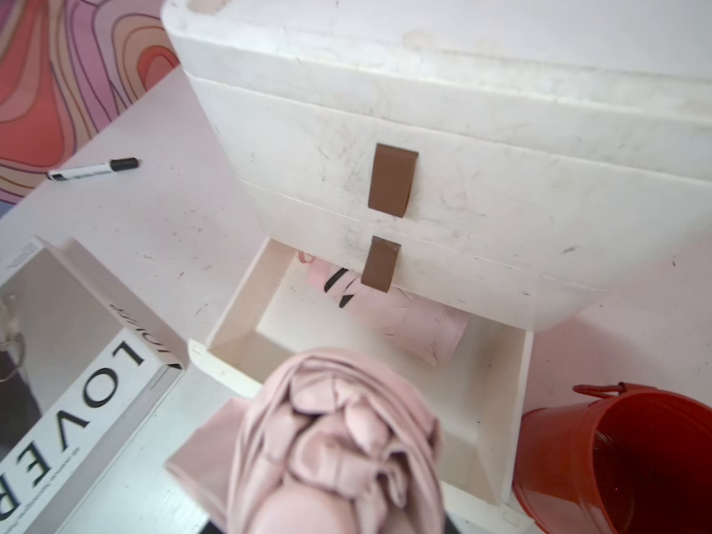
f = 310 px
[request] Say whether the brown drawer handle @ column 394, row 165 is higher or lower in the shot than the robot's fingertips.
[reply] higher
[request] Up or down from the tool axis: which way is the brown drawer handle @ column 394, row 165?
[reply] up
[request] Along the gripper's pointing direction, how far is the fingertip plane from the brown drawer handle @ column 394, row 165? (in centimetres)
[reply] 9.0 centimetres
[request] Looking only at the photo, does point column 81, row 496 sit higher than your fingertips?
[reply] no
